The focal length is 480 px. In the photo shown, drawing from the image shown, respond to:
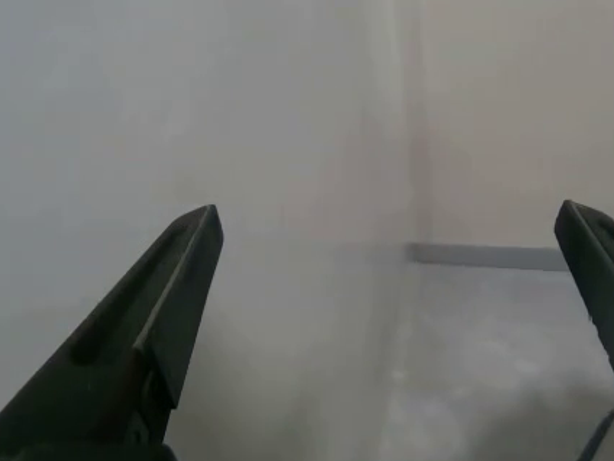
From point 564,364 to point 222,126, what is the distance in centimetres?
75.3

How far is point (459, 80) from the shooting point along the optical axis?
65.8 centimetres

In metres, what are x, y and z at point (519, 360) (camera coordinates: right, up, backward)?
(0.379, -0.232, -0.810)

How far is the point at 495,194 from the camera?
2.525 ft

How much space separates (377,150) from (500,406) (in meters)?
0.483

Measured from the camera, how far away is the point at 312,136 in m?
0.434

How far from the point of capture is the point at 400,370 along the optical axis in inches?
33.64

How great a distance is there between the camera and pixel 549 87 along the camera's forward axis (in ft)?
2.056

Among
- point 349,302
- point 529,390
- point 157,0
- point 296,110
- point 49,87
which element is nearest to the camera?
point 49,87

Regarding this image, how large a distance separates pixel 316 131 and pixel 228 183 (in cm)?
15.0

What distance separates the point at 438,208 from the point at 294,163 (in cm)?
48.5

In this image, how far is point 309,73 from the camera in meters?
0.418

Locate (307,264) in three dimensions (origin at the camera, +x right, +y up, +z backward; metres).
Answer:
(0.001, -0.032, -0.455)

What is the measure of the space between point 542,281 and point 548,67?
0.462 meters

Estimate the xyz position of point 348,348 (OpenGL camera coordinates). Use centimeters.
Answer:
(5.3, -15.0, -60.0)

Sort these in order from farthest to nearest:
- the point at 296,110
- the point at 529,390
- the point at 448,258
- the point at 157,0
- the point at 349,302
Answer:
the point at 448,258 → the point at 529,390 → the point at 349,302 → the point at 296,110 → the point at 157,0

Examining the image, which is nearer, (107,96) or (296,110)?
(107,96)

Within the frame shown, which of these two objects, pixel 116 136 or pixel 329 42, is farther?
pixel 329 42

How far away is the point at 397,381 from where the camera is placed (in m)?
0.841

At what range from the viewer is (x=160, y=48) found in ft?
0.825

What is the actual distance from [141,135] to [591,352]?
834 mm

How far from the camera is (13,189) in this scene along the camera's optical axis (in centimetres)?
18.8

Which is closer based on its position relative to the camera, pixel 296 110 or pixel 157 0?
pixel 157 0
